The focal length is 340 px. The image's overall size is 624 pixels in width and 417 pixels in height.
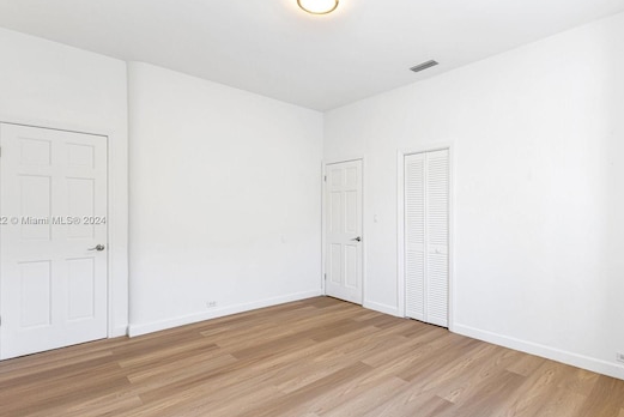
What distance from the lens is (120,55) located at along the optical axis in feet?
12.3

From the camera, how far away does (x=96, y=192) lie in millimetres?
3709

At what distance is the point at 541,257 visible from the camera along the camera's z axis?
299 centimetres

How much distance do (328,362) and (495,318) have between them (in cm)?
179

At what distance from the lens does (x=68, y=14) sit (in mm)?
3040

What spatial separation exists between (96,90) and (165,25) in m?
1.21

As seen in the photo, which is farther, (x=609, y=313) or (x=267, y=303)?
(x=267, y=303)

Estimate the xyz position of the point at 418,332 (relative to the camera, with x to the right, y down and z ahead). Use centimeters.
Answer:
(121, 140, 366)

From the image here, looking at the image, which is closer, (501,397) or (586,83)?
(501,397)

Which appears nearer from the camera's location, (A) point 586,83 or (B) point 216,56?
(A) point 586,83

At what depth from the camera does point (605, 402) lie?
7.14ft

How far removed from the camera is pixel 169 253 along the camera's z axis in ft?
13.2

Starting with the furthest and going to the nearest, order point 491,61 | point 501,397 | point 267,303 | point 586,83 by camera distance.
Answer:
point 267,303, point 491,61, point 586,83, point 501,397

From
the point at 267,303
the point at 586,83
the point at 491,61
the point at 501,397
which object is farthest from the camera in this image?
the point at 267,303

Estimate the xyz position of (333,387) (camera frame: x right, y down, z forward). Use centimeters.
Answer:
(17, 138, 253)

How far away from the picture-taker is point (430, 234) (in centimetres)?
397

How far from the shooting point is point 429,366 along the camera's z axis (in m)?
2.83

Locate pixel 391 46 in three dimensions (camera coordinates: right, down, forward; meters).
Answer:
(0.78, -1.58, 3.29)

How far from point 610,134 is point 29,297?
5.37 m

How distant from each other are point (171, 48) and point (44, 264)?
245 centimetres

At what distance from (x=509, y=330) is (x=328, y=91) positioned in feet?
11.7

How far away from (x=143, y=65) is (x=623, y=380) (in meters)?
5.40

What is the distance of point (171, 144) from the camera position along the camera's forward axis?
4078mm
